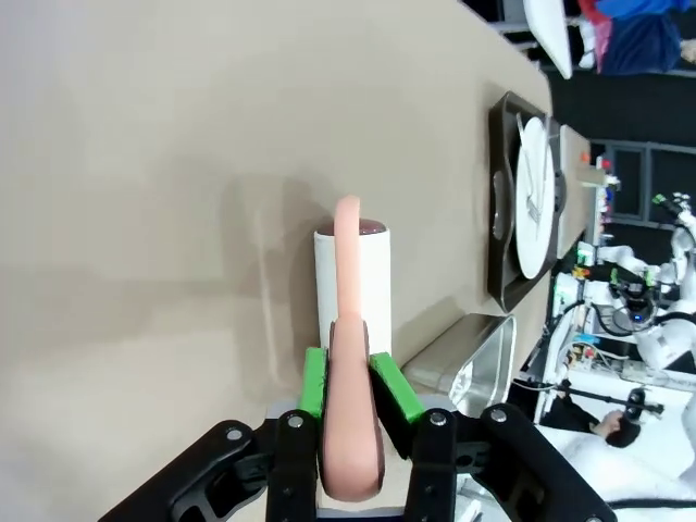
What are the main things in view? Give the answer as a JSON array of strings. ["beige tabletop", "pink long-handled object", "white cylinder with a dark red end", "dark tray", "white plate", "silver metal container", "black gripper with green pads", "white robot arms", "person with dark hair"]
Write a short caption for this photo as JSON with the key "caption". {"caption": "A robot gripper holds a pink object above a beige table, with robot arms in the background"}
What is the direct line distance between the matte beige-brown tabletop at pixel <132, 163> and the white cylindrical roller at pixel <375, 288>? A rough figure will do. 14 cm
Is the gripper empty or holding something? Holding something
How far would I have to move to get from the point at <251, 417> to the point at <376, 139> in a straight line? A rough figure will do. 20 cm
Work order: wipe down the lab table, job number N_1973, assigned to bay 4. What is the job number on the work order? The job number is N_1973.
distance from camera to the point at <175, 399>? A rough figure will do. 18 cm
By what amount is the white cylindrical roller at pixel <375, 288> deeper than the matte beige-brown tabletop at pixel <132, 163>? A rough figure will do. 7 cm
